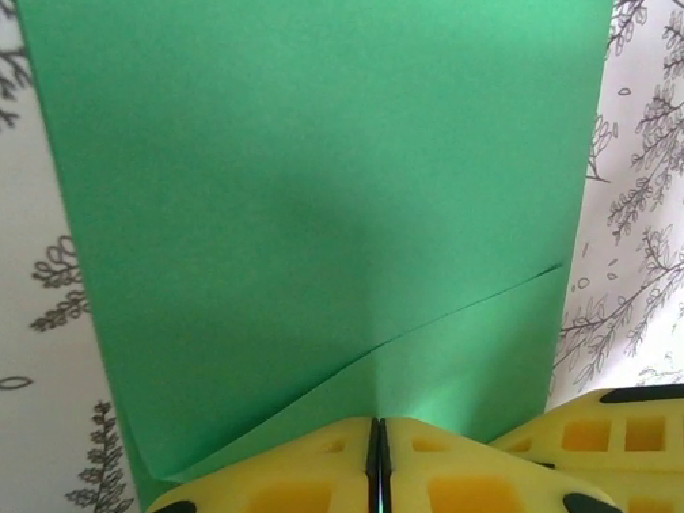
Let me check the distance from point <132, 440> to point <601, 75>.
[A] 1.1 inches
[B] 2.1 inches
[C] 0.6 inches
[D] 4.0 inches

D

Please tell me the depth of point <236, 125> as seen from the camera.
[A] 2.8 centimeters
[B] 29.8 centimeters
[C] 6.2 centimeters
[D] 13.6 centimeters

C

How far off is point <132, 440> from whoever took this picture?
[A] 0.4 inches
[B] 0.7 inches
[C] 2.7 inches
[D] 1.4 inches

C

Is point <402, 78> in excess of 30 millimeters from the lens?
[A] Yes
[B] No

A

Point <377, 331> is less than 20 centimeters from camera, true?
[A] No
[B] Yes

B

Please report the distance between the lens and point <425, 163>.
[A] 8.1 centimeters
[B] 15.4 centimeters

A

